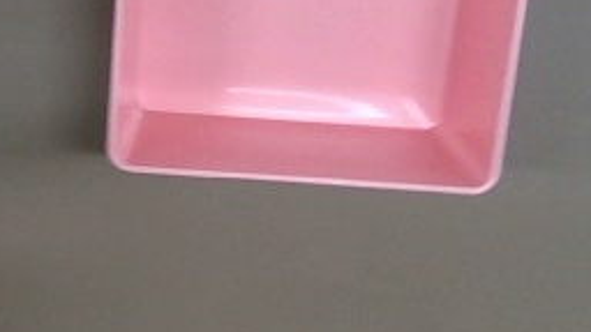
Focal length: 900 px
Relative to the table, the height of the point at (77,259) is 0 mm.
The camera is 616 mm above the table.
